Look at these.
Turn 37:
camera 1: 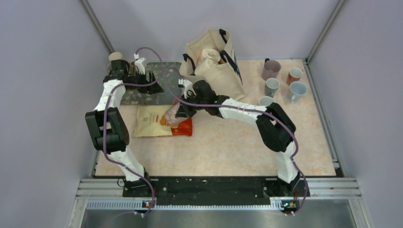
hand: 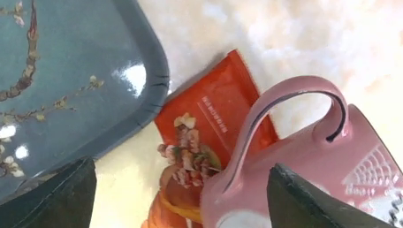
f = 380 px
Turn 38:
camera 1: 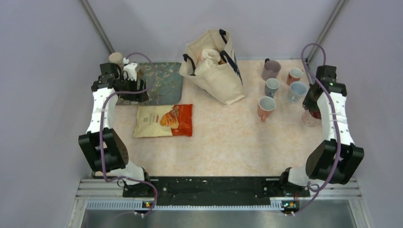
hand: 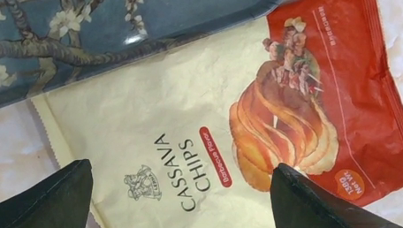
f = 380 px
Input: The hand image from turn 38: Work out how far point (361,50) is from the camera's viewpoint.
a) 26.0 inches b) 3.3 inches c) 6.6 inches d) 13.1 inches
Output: d
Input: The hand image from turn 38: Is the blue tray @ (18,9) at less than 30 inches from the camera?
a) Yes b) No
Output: a
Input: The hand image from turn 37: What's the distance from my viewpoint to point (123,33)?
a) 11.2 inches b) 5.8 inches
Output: a
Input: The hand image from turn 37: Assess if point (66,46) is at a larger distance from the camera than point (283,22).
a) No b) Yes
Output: a
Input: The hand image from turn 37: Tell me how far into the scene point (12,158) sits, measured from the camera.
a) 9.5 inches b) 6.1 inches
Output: a
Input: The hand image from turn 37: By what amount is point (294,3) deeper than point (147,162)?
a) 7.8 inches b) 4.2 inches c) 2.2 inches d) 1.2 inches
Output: b
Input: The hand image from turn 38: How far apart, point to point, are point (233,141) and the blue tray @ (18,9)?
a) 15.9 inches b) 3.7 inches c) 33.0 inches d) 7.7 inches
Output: d
